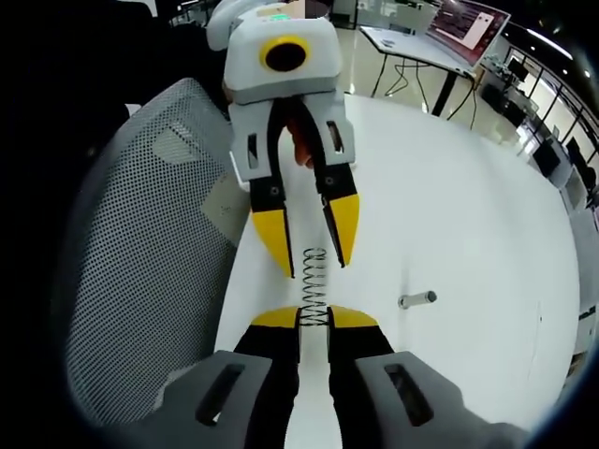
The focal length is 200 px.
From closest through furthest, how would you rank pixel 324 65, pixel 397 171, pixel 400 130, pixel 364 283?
pixel 324 65, pixel 364 283, pixel 397 171, pixel 400 130

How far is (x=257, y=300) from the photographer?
7.76 inches

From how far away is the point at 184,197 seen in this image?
18.5 centimetres

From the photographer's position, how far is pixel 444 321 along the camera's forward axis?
176 millimetres

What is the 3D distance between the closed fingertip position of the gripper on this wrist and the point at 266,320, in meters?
0.044

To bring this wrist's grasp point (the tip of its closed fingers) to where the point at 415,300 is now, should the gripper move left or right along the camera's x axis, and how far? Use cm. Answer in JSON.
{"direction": "right", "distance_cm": 10.1}

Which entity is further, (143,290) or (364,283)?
(364,283)

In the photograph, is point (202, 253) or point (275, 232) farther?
point (202, 253)

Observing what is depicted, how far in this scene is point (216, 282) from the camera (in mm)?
225

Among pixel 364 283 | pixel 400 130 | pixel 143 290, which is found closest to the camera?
pixel 143 290

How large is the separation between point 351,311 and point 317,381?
0.127 meters

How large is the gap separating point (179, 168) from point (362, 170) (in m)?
0.242

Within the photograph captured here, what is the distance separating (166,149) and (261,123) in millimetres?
115

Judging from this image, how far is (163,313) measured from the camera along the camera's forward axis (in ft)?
0.494

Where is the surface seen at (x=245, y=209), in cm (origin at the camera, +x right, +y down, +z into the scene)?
(-8.6, -1.8, 26.8)

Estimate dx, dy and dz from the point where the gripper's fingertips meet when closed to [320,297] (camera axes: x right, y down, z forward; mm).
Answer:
(10, 19, 74)

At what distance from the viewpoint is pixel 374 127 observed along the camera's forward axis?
1.079 feet

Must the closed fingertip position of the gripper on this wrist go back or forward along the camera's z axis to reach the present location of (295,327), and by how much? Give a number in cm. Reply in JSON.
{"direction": "back", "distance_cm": 4.1}

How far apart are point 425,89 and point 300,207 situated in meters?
0.998

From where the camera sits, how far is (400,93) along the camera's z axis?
79.5cm

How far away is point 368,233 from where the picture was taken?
0.232 m

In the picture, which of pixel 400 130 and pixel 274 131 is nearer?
pixel 274 131

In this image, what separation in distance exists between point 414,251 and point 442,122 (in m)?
0.371

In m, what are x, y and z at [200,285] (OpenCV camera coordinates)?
(-0.125, 0.076, 0.201)

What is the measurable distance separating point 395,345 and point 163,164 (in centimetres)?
30.9

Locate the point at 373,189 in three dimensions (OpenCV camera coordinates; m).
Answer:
(0.093, -0.045, 0.263)

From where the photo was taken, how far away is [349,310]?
0.104 meters
